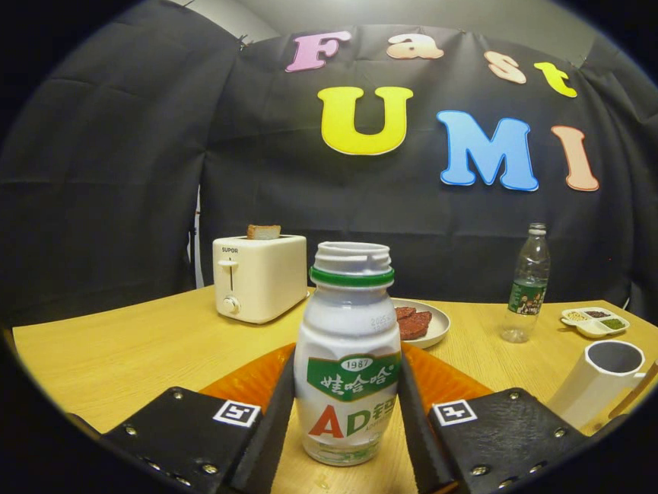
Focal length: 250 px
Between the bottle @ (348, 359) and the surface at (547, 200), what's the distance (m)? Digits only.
0.867

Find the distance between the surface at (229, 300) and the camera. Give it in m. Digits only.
0.388

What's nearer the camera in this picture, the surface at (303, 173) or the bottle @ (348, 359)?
bottle @ (348, 359)

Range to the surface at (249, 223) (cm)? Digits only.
84.1

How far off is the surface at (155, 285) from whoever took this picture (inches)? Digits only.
28.9

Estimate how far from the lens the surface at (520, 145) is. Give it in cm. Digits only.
57.5

